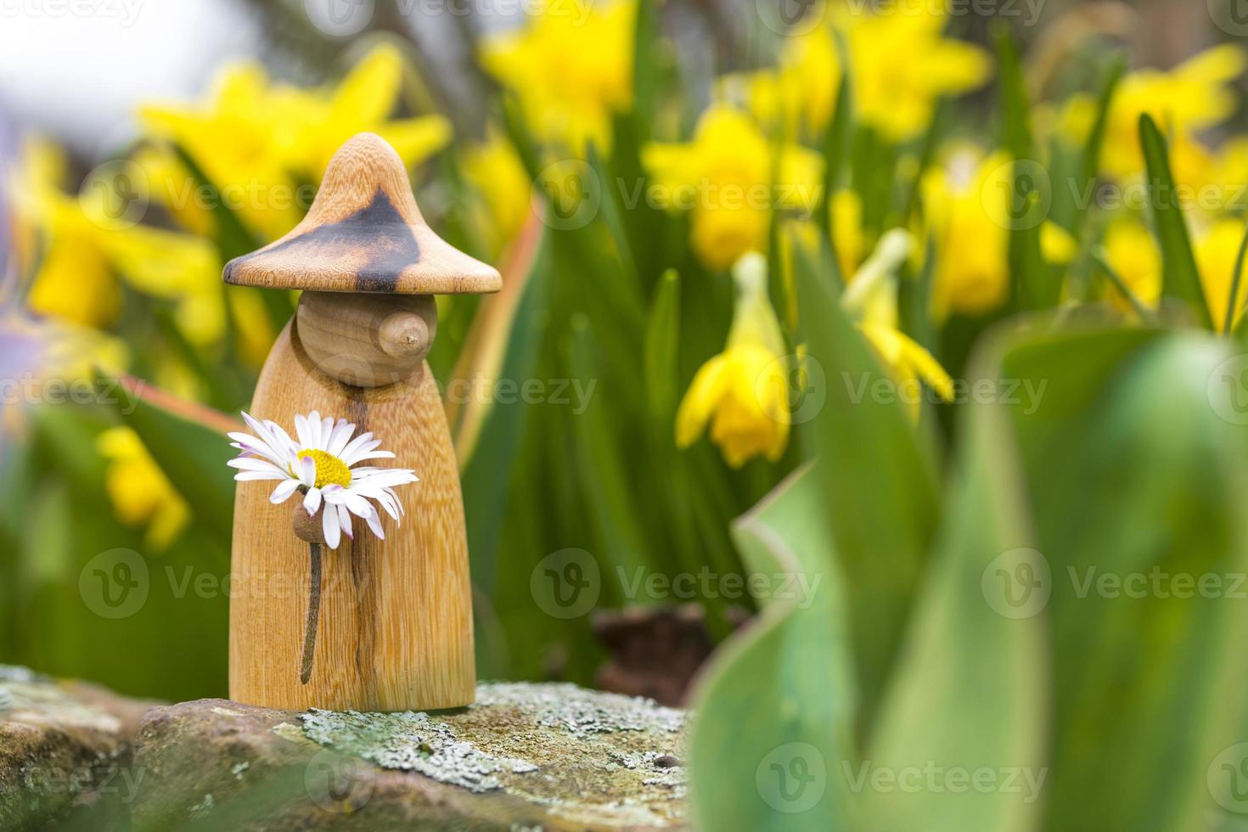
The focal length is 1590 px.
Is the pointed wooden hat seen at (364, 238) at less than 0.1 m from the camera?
nope

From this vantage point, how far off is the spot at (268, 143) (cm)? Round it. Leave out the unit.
32

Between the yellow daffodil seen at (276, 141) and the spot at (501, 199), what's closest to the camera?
yellow daffodil seen at (276, 141)

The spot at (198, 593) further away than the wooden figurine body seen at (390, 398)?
yep

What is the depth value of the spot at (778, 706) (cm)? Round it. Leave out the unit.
16

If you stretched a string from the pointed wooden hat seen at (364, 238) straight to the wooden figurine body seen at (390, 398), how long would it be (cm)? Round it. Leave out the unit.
2

